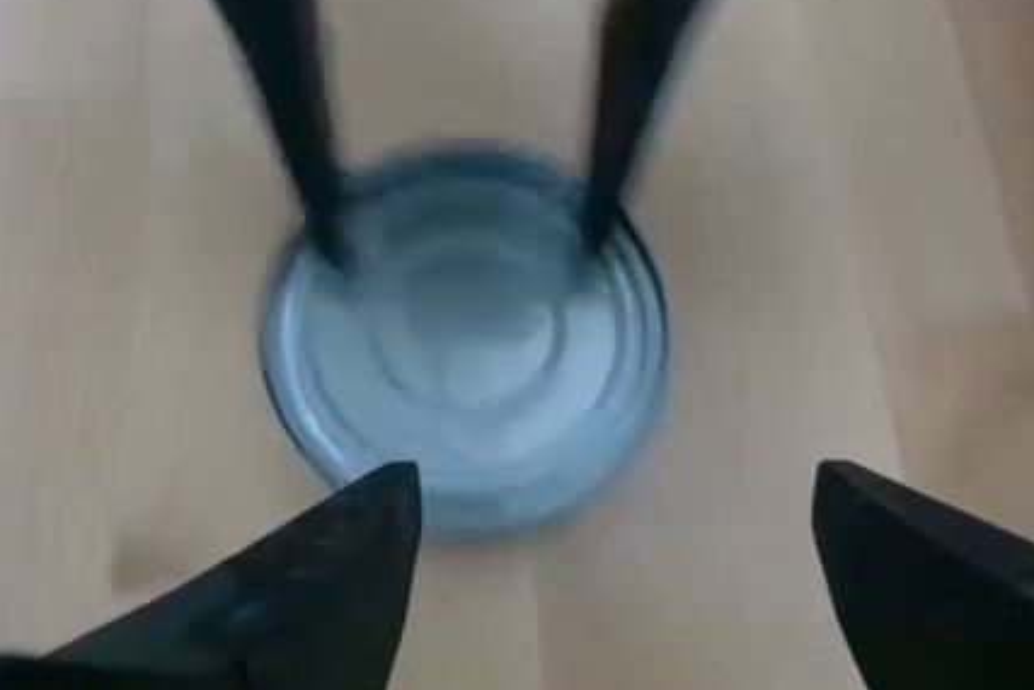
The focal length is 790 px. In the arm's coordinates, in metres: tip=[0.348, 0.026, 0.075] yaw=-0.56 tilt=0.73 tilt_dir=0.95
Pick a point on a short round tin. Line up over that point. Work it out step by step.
Short round tin: pixel (466, 359)
Where the gripper would land: (559, 587)
Offset right in the image ≈ -0.023 m
Offset up in the image ≈ 0.050 m
Image right, in the arm's axes = (cos(yaw), sin(yaw)) = (cos(-0.56), sin(-0.56)) = (0.847, -0.531)
Image up, in the arm's axes = (-sin(yaw), cos(yaw)) = (0.531, 0.847)
Move = offset right × image right + offset up × image up = -0.023 × (0.847, -0.531) + 0.050 × (0.531, 0.847) = (0.007, 0.055) m
Target = tip + move = (0.348, 0.026) + (0.007, 0.055) = (0.355, 0.081) m
Length of the move = √(0.007² + 0.055²) = 0.055 m
Lined up already (within 0.02 m)? 0.055 ≥ 0.02, so no
